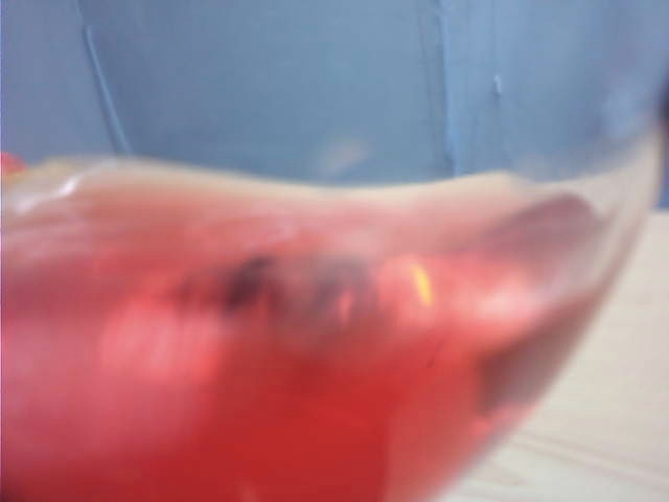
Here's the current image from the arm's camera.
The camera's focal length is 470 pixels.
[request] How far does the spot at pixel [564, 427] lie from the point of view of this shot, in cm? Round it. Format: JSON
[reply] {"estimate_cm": 28}
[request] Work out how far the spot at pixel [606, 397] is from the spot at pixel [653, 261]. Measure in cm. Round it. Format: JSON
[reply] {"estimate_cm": 21}
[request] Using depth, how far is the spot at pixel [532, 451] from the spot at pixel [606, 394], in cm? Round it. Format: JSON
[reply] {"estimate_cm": 7}
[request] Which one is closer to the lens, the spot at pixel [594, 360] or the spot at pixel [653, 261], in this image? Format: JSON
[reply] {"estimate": "spot at pixel [594, 360]"}
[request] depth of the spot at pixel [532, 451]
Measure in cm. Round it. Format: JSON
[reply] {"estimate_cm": 27}
